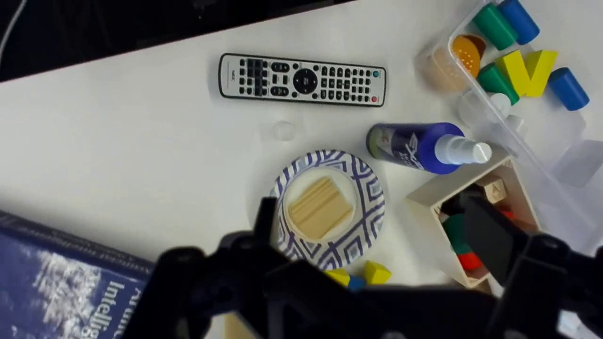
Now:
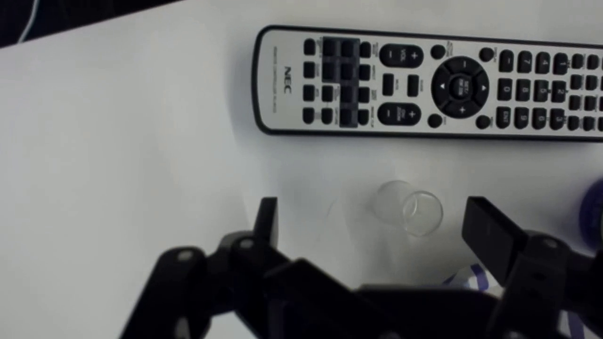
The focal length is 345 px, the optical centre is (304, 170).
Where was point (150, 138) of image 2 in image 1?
[173, 98]
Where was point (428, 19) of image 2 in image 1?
[296, 50]
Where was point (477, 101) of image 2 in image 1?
[312, 87]
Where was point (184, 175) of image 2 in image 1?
[187, 114]
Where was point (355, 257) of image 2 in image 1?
[263, 154]
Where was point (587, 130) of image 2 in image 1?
[359, 101]
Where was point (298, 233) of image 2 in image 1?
[238, 142]
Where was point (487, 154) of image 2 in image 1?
[323, 110]
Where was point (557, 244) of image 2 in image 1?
on the gripper
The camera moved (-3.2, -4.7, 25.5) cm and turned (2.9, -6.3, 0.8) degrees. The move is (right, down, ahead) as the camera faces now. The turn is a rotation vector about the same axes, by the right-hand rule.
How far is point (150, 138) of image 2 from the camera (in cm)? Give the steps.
Same point in image 1: (173, 98)
Lens distortion: small
Corrected for the turn = (173, 98) rotated by (-2.9, 6.3, -0.8) degrees = (215, 120)
Shift in x = 215 - 150 = 65 px
Pixels from centre = 215 - 304 = -89 px
Depth = (focal length × move right - pixels from centre × move ahead) / shift = (345 × (-3.2) - (-89) × 25.5) / 65 = (-1104 - (-2269.5)) / 65 = 1165.5 / 65 = 17.9 cm
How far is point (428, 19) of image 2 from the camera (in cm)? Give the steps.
Same point in image 1: (296, 50)
Lens distortion: small
Corrected for the turn = (296, 50) rotated by (-2.9, 6.3, -0.8) degrees = (332, 69)
Shift in x = 332 - 428 = -96 px
Pixels from centre = 332 - 304 = 28 px
Depth = (focal length × move right - pixels from centre × move ahead) / shift = (345 × (-3.2) - 28 × 25.5) / (-96) = (-1104 - 714) / (-96) = -1818 / (-96) = 18.9 cm
